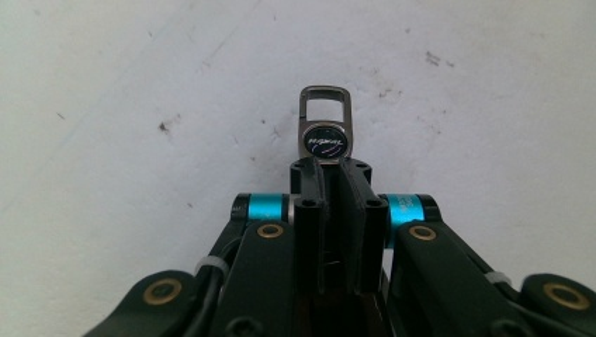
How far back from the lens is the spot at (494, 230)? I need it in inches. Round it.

6in.

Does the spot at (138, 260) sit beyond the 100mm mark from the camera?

Yes.

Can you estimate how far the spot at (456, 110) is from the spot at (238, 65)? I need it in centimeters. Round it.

12cm.

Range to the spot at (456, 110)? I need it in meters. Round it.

0.16m.

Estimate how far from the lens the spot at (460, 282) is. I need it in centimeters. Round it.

6cm.

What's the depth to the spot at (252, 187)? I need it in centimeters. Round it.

15cm.

